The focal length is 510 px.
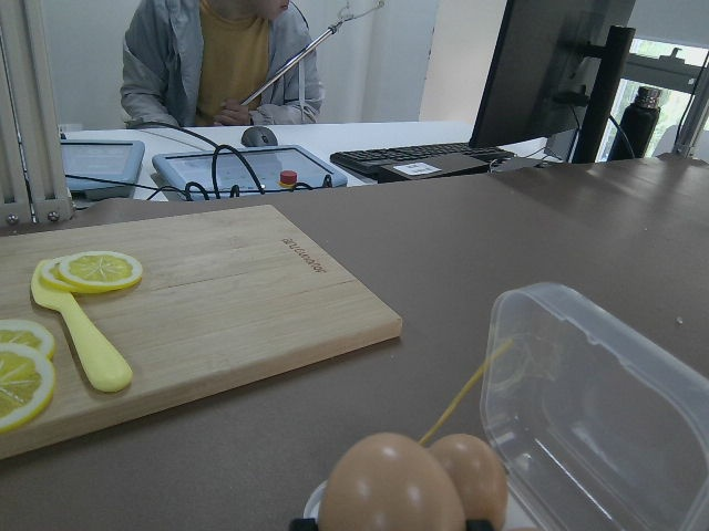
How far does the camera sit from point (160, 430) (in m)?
0.296

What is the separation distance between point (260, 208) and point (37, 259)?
21.7 cm

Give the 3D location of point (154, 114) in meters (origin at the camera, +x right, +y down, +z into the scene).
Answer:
(-0.594, -0.456, 1.527)

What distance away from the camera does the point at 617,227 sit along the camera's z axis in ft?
2.217

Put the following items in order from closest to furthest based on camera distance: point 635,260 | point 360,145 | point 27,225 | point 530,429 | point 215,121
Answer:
point 530,429, point 27,225, point 635,260, point 360,145, point 215,121

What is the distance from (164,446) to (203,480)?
3.3 centimetres

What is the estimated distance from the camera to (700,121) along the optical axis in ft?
3.450

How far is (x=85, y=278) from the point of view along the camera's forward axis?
372 mm

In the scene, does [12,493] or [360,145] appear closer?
[12,493]

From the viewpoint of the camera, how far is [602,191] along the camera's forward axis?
0.804 metres

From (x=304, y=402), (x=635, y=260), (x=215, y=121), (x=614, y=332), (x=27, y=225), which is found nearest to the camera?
(x=614, y=332)

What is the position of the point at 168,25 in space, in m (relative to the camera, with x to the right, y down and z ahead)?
(-0.514, -0.672, 1.423)

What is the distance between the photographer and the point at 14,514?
0.793 feet

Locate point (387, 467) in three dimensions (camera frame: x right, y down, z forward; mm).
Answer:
(10, 59, 152)

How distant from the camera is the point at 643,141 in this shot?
3.620 feet

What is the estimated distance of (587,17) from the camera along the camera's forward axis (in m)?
0.880

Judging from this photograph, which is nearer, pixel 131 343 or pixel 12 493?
pixel 12 493

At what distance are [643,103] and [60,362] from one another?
1.170m

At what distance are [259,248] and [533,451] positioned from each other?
286 millimetres

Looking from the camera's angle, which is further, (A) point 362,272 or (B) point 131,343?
(A) point 362,272

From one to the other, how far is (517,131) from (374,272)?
537mm

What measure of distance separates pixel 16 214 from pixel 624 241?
666 millimetres

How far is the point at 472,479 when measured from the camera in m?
0.219
